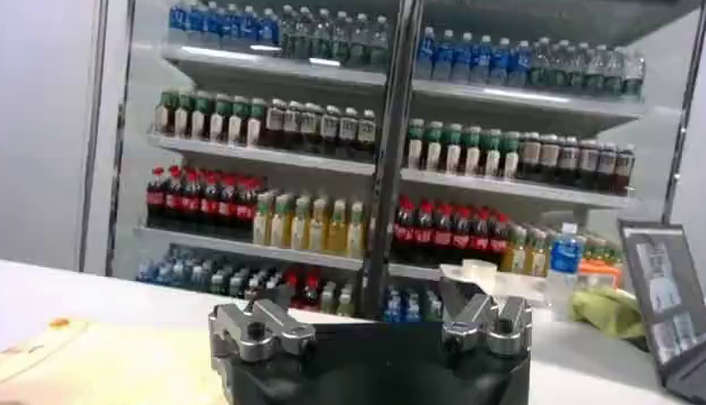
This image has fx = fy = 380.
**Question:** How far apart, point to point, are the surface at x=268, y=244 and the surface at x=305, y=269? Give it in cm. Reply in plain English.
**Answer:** distance from the surface at x=268, y=244 to the surface at x=305, y=269 is roughly 21.0 cm

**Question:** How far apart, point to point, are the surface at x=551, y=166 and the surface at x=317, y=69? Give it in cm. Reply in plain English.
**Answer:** distance from the surface at x=551, y=166 to the surface at x=317, y=69 is roughly 95.4 cm

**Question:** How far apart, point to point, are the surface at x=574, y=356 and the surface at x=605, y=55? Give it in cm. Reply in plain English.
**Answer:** distance from the surface at x=574, y=356 to the surface at x=605, y=55 is roughly 130.4 cm

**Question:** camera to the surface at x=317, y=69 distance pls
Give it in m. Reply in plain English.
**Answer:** The z-distance from the camera to the surface at x=317, y=69 is 1.429 m.

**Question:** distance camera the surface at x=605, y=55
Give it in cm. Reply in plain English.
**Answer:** The surface at x=605, y=55 is at a depth of 143.3 cm.

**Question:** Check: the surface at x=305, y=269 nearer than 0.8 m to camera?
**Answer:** no

